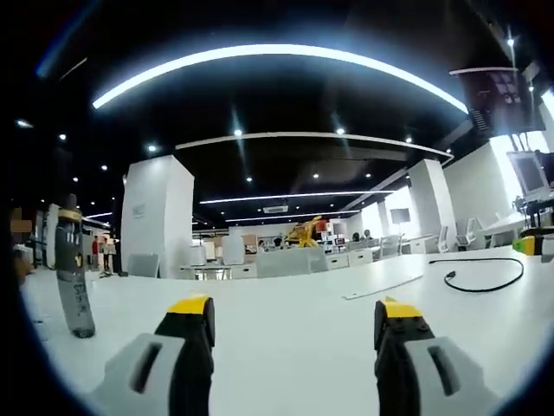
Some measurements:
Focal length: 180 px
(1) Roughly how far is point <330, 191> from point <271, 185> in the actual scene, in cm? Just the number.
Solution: 201.1
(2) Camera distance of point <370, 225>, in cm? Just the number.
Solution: 617.5
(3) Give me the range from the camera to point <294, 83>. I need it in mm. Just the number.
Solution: 1973
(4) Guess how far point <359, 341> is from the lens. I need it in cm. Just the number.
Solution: 21.6
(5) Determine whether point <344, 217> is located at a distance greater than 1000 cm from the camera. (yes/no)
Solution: no
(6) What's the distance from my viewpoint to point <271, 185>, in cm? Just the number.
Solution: 496.3
